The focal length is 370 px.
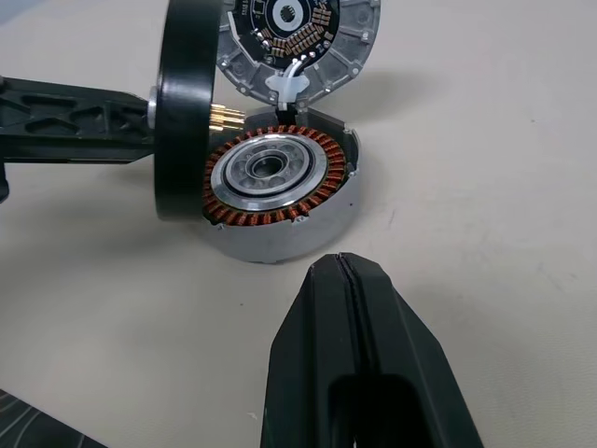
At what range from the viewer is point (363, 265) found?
3.32 inches

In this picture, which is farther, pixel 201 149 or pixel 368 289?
pixel 201 149

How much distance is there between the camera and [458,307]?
148 millimetres

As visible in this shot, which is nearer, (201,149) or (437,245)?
(201,149)

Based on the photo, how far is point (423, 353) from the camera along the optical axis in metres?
0.064

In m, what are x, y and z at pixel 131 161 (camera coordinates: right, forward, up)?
(-0.070, 0.158, 0.027)

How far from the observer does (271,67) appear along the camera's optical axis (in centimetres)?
20.4

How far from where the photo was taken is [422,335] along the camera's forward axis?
6.8 centimetres

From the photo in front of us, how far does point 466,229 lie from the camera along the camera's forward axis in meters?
0.170

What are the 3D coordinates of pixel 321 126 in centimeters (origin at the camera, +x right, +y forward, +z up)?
(1.5, 20.6, 5.5)

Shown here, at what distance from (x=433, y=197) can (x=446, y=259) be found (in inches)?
1.50

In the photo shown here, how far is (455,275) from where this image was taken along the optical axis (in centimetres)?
15.7

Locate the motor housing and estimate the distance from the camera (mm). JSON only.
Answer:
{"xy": [281, 191], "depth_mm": 174}

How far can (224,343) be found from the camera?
0.154m

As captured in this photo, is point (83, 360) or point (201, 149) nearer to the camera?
point (201, 149)

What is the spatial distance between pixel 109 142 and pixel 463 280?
6.09 inches

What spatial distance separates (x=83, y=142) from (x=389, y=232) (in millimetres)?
136

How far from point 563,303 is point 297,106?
157mm
